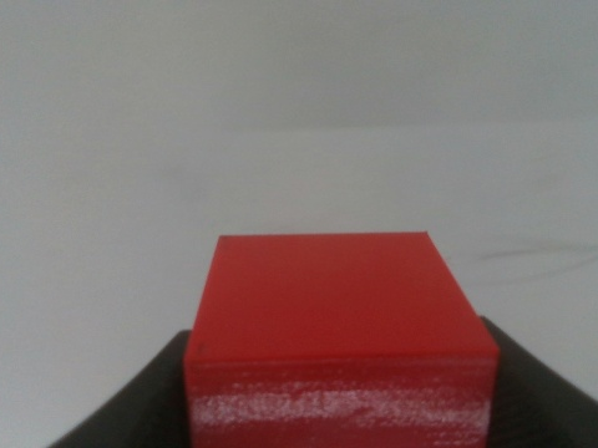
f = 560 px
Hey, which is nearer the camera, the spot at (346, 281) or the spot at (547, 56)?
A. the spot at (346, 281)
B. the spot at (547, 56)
A. the spot at (346, 281)
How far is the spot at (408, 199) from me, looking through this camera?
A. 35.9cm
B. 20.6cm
B. 20.6cm
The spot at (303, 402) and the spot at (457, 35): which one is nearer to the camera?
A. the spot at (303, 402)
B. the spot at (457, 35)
A. the spot at (303, 402)
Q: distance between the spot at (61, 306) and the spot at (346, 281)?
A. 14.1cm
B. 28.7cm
A. 14.1cm
